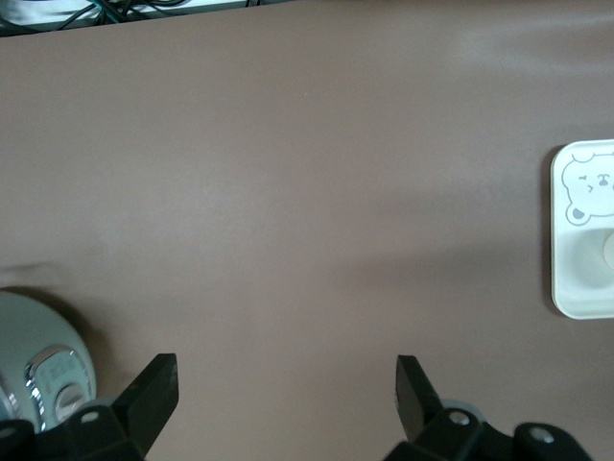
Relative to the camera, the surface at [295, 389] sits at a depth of 49.0cm.
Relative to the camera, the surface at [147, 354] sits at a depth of 49.1cm.
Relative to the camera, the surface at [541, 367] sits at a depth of 48.2cm.
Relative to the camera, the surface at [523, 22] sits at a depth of 45.4cm.
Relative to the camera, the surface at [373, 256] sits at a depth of 47.6cm.
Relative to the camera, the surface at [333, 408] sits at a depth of 49.1cm.
